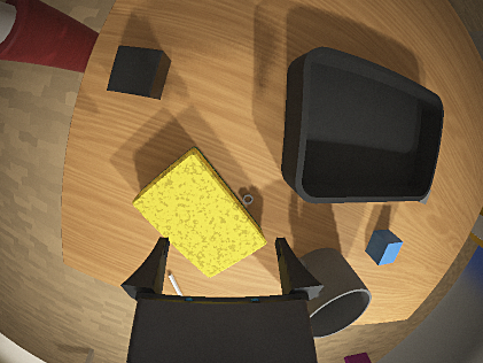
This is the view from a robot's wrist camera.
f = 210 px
<question>Looking at this frame, should the TCP go left to align with the mug at pixel (334, 287)?</question>
<answer>No</answer>
<question>distance left right from fingers to the sponge at pixel (200, 214)? Report lengths in centimeters.</question>
<answer>1.9 to the left</answer>
<question>How far from the tips of my gripper is the driver bit at pixel (174, 284)? Report lengths in centimeters.</question>
<answer>14.3</answer>
